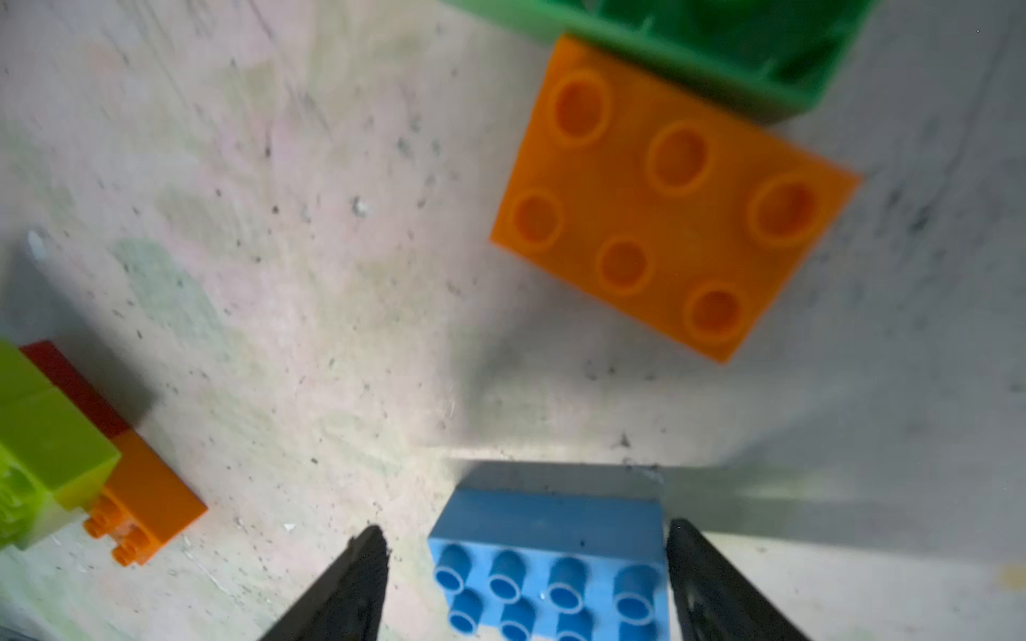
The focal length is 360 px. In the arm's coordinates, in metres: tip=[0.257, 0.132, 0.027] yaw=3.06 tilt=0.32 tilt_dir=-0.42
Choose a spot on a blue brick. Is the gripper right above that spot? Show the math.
Blue brick: at (546, 566)
Where the gripper would land: (521, 530)
Gap right in the picture ≈ 0.008 m
Gap up in the picture ≈ -0.005 m
Picture right, in the arm's axes = (cos(yaw), sin(yaw)) = (cos(3.06), sin(3.06)) = (-0.997, 0.082)
Picture up, in the arm's axes = (-sin(yaw), cos(yaw)) = (-0.082, -0.997)
Move = gap right * picture right + gap up * picture up = 0.008 * (-0.997, 0.082) + (-0.005) * (-0.082, -0.997) = (-0.008, 0.006) m
Goal = tip + move = (0.257, 0.132) + (-0.008, 0.006) = (0.249, 0.138) m
Length of the move = sqrt((-0.008)^2 + 0.006^2) = 0.010 m
Lined up (within 0.02 m)? 0.010 < 0.02, so yes
